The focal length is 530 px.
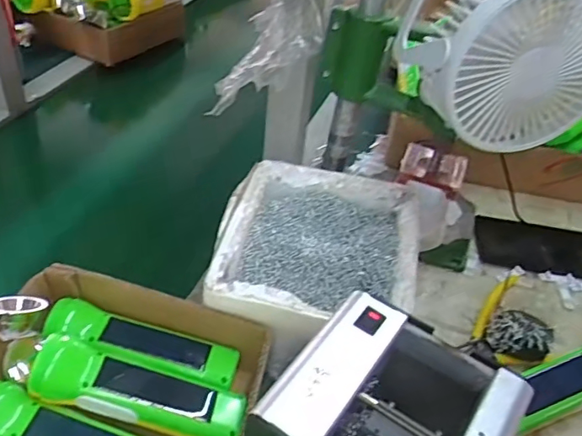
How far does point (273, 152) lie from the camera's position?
626 mm

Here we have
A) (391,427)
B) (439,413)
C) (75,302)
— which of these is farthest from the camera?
(75,302)

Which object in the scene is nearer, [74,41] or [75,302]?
[75,302]

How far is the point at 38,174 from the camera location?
87.7 cm

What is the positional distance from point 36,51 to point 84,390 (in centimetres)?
70.9

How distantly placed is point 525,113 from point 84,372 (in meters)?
0.388

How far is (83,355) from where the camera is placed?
388 millimetres

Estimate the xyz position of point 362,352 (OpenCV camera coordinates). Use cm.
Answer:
(4.3, 8.3, 33.3)

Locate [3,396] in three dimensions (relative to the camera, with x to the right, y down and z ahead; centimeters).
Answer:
(-21.8, 13.6, 37.8)

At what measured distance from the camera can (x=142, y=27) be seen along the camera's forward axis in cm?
89.3

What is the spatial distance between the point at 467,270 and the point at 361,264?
7.10 inches

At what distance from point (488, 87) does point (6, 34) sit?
625 millimetres

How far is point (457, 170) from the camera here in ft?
1.869

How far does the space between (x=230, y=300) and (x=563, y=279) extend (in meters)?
0.373

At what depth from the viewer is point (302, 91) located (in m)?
0.565

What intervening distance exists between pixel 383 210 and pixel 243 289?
18.8 cm

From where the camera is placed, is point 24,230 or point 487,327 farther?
point 24,230

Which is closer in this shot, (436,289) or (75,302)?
(75,302)

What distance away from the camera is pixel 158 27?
92.4 centimetres

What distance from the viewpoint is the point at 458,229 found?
59.1cm

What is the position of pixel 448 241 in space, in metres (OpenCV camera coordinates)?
(0.164, 0.025, 0.588)

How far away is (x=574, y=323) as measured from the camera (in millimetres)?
562

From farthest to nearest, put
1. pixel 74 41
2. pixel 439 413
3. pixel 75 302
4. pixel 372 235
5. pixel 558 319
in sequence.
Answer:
pixel 74 41, pixel 558 319, pixel 372 235, pixel 75 302, pixel 439 413
